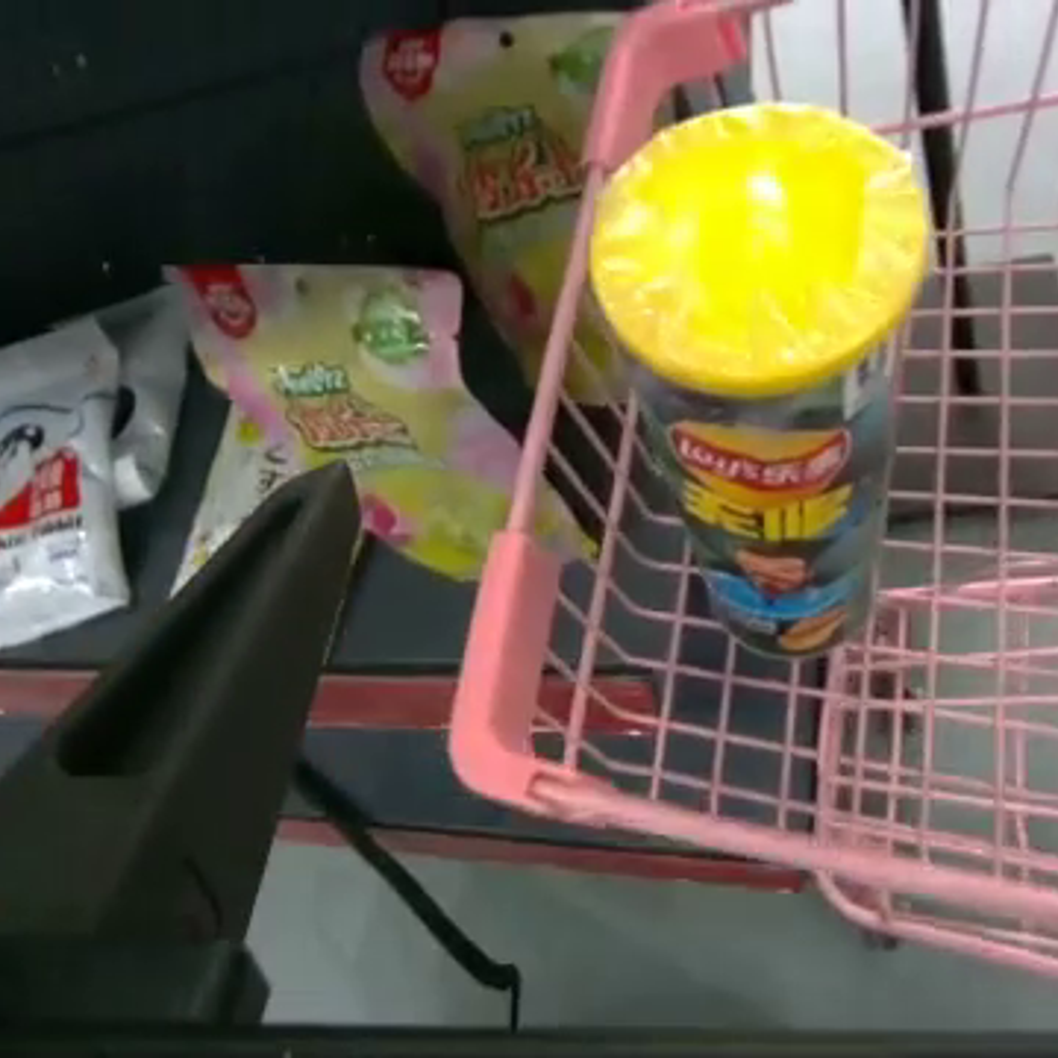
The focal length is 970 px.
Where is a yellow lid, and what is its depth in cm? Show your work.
Location: (759, 221)
Edges: (592, 249), (927, 249)
Apparent span = 927 − 592 = 335 px
Real span ≈ 6.7 cm
Depth = focal length × real span ÷ apparent span = 970 × 6.7 ÷ 335 = 19.4 cm
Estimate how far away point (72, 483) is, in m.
0.636
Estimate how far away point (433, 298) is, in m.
0.381
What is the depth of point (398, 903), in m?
1.011
